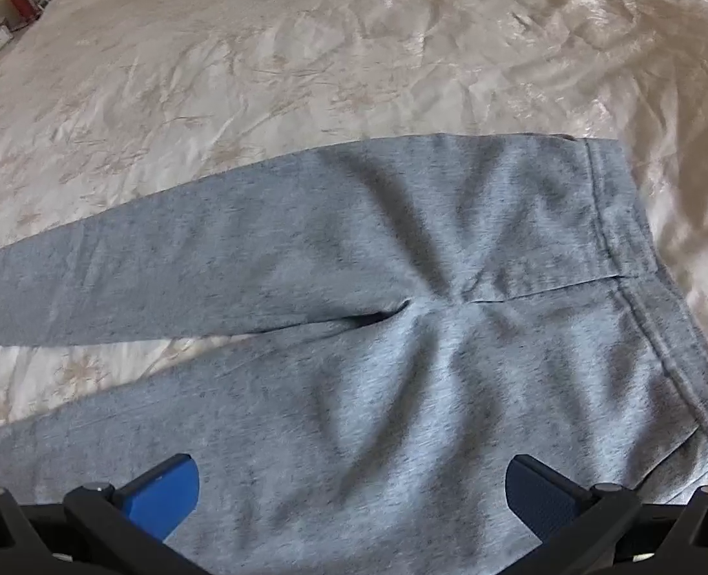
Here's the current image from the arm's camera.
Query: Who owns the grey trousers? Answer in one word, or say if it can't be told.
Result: Unknown
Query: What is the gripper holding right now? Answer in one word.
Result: Nothing
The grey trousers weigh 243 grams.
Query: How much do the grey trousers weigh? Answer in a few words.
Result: 243 grams
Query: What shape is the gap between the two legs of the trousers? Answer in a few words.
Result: A long, narrow wedge
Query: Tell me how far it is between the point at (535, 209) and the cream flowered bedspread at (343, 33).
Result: around 408mm
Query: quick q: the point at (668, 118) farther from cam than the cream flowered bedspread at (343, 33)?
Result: no
